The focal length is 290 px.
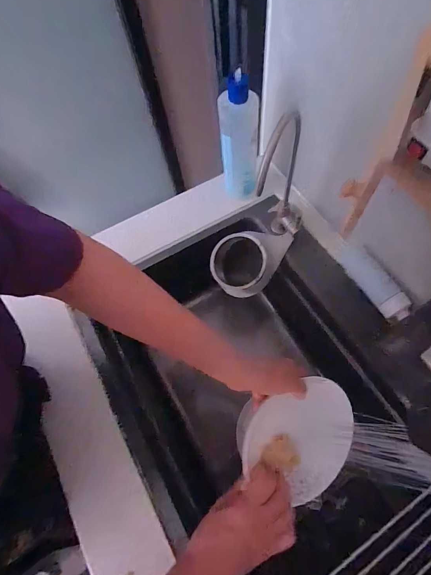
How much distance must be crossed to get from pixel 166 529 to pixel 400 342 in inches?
16.94

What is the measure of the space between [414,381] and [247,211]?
0.437 m

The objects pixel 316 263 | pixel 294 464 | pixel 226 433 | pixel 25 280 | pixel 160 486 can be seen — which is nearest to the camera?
pixel 25 280

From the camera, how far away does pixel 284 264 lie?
0.551 m

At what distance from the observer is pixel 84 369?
22.67 inches

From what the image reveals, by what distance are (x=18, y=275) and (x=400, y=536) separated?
0.551 metres

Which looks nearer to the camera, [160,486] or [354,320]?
[160,486]

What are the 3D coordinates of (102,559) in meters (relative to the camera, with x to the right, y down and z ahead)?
(-0.161, 0.396, 0.409)

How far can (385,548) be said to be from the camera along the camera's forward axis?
0.328 meters

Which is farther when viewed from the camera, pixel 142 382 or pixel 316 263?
pixel 142 382

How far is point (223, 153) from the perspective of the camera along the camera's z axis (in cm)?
52.5

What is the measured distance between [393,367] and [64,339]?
1.953ft

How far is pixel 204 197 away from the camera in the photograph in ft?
2.029

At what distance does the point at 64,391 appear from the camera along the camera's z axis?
22.02 inches

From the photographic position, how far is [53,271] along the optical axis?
1.004ft

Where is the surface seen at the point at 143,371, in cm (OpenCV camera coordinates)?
(-14.5, 17.8, 60.8)

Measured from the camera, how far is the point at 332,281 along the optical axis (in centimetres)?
51.3

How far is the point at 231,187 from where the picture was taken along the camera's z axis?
58.5 cm

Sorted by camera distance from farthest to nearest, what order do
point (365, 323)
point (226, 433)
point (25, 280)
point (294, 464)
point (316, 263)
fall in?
point (226, 433)
point (316, 263)
point (365, 323)
point (294, 464)
point (25, 280)

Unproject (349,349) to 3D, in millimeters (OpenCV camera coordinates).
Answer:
(240, 110, 478)

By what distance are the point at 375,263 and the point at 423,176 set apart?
0.526 ft

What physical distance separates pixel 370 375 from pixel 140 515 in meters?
0.441

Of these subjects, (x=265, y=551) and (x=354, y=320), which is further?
(x=354, y=320)
